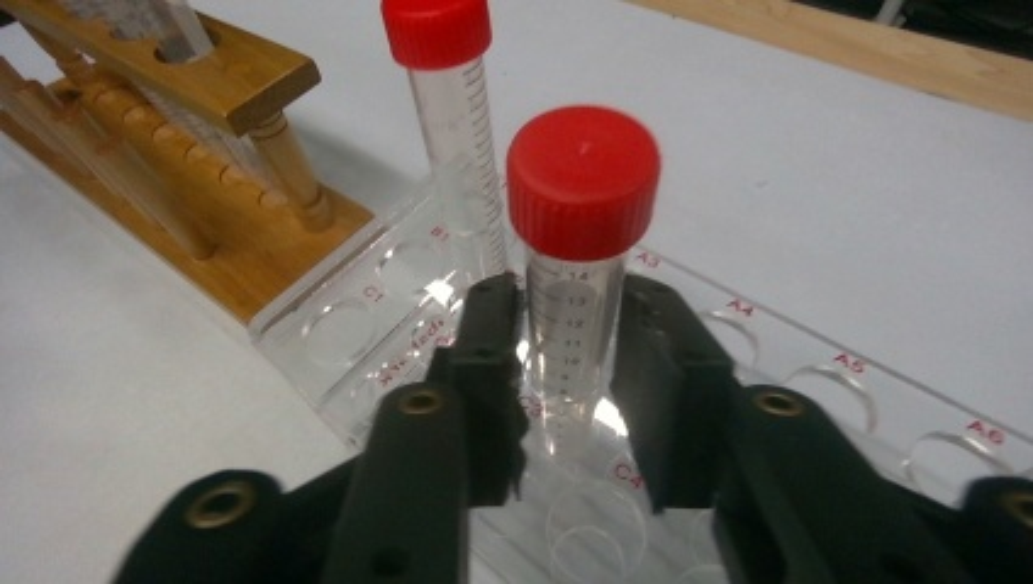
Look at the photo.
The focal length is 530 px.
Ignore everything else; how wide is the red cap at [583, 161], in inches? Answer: 0.6 in.
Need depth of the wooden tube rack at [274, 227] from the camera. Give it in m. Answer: 0.224 m.
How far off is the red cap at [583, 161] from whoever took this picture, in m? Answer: 0.056 m.
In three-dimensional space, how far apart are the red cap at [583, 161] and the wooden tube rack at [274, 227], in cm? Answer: 20.1 cm.
